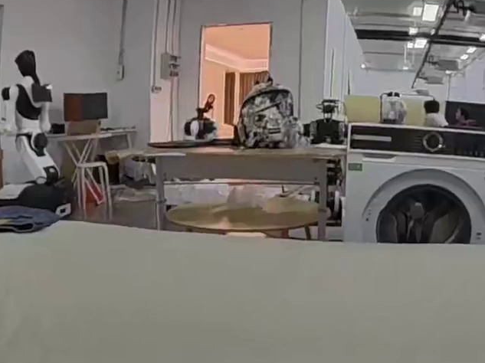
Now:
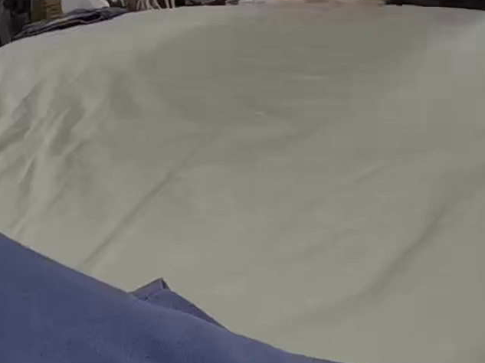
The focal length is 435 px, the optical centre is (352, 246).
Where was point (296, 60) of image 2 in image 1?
[202, 351]
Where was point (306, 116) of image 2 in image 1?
out of view
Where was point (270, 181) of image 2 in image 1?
out of view
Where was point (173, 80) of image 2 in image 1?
out of view
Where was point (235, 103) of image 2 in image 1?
out of view
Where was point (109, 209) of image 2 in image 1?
out of view
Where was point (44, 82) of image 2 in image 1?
out of view
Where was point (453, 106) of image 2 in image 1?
out of view
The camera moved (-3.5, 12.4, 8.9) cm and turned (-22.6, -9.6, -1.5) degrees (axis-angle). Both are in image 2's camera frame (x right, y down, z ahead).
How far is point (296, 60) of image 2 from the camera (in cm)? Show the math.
Same point in image 1: (202, 351)
Lens distortion: too large to triangulate
Estimated depth ≈ 46.0 cm
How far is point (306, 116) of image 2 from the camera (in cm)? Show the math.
Same point in image 1: out of view, so can't triangulate
Estimated depth ≈ 33.2 cm
